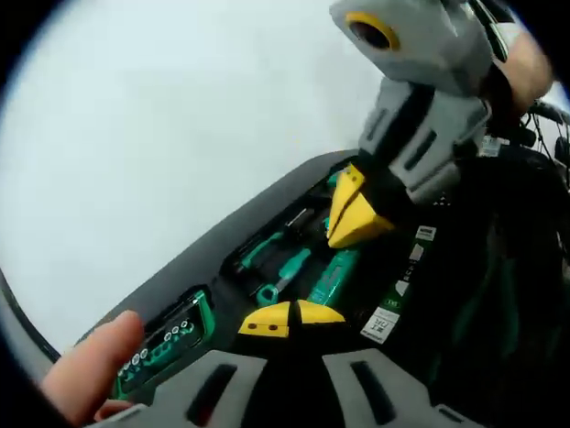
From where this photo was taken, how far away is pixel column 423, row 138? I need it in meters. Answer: 0.075 m
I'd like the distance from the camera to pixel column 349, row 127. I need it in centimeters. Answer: 72.9 cm
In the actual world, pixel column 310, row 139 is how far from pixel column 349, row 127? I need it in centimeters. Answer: 24.1 cm
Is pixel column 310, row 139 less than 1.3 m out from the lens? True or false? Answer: True
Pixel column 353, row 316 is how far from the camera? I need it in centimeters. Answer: 10.1 cm
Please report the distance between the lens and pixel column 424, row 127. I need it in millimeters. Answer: 75 mm
